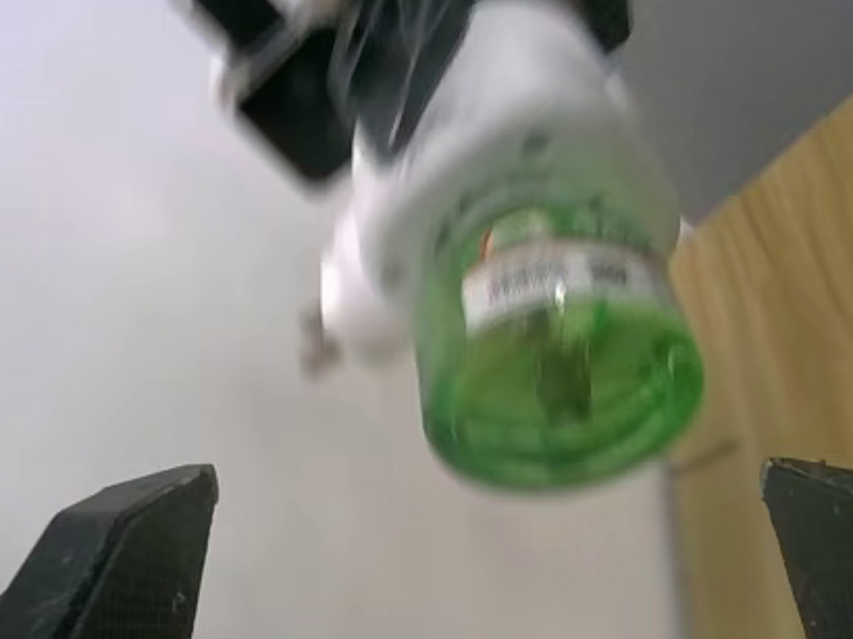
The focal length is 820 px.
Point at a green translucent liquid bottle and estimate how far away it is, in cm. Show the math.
Pixel: (558, 356)
Endpoints: (539, 205), (574, 484)
Size in pixels = √((574 - 539)² + (484 - 205)²) = 281 px
True size ≈ 4.5 cm
Depth = focal length · true size / size in pixels = 820 · 4.5 / 281 = 13.1 cm
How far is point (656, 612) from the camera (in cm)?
43.1
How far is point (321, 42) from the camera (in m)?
0.21
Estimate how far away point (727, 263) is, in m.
0.52
